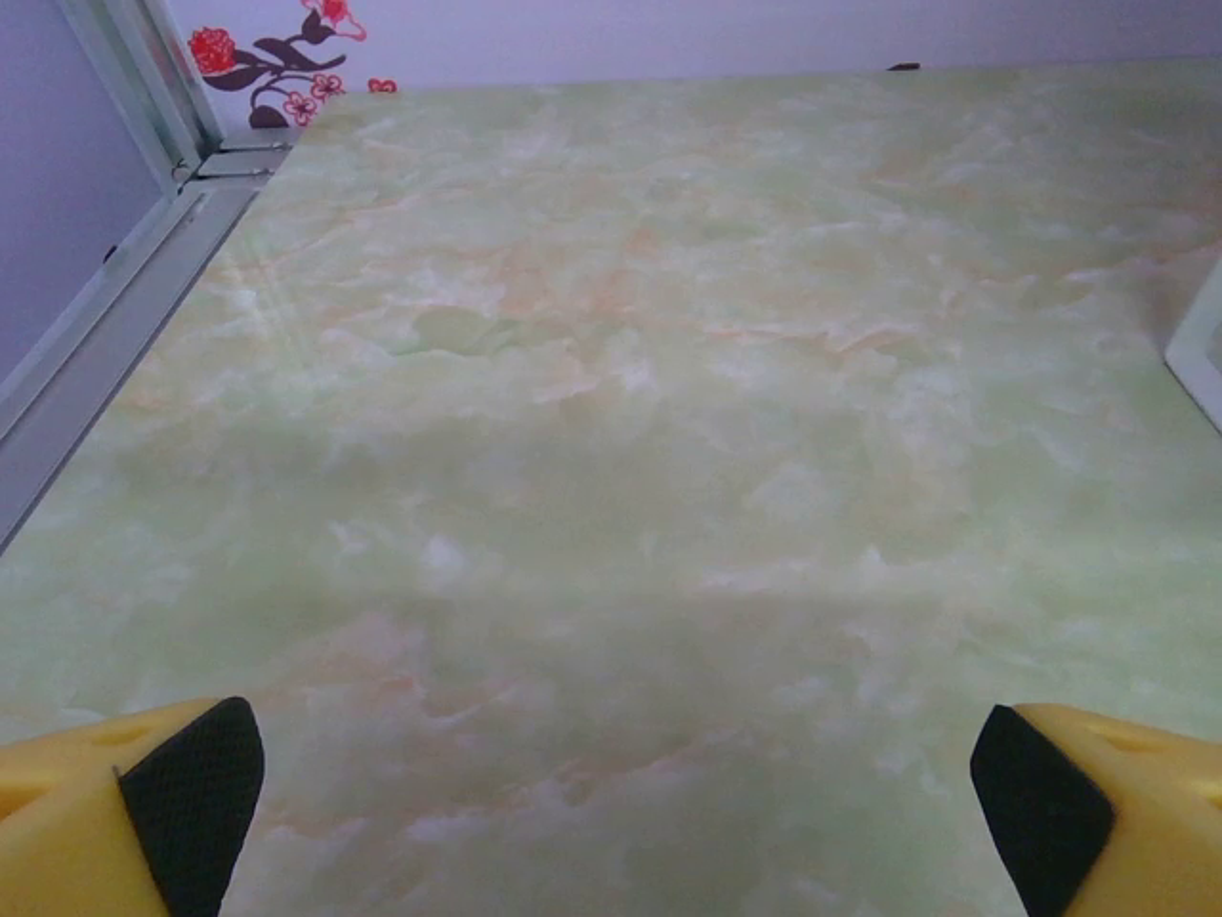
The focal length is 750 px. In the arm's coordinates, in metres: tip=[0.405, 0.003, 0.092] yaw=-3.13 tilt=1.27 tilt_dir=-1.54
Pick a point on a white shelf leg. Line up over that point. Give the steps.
White shelf leg: pixel (1200, 344)
Going straight down, the gripper lands at: (641, 868)
Error right in the image ≈ 0.178 m
Error up in the image ≈ 0.145 m
Image right, in the arm's axes = (cos(yaw), sin(yaw)) = (cos(-3.13), sin(-3.13)) = (-1.000, -0.012)
Image up, in the arm's axes = (-sin(yaw), cos(yaw)) = (0.012, -1.000)
Move = error right × image right + error up × image up = 0.178 × (-1.000, -0.012) + 0.145 × (0.012, -1.000) = (-0.176, -0.147) m
Goal = tip + move = (0.405, 0.003) + (-0.176, -0.147) = (0.229, -0.144) m
Length of the move = √((-0.176)² + (-0.147)²) = 0.229 m
Lined up before the move (within 0.02 m)? 0.229 ≥ 0.02, so no
